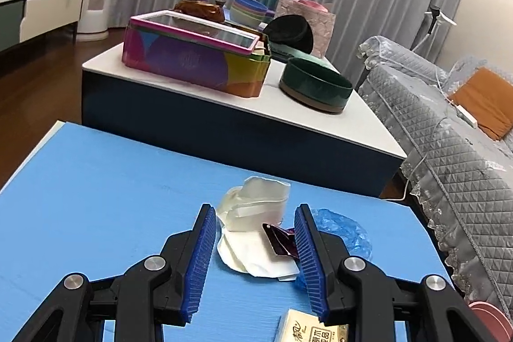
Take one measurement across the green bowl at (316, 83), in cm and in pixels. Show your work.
Real size ≈ 13.4 cm
Opposite edges: (284, 69), (347, 101)
Size in the image = sqrt((347 - 284)^2 + (101 - 69)^2) = 71 px
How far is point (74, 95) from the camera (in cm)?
107.3
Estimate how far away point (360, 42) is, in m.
2.120
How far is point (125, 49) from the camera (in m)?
0.404
